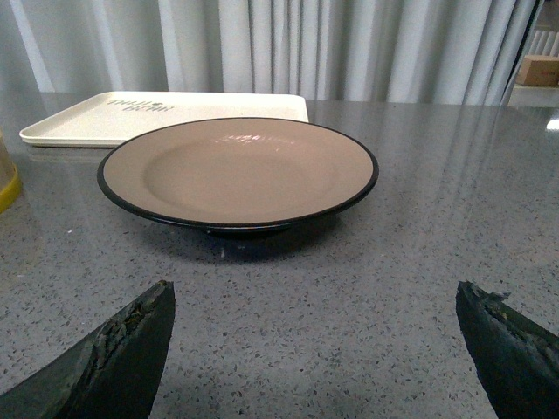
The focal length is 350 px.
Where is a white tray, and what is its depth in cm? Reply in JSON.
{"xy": [132, 113], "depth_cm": 57.6}
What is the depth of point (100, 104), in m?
0.621
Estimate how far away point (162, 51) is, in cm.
68.8
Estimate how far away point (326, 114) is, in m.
0.609
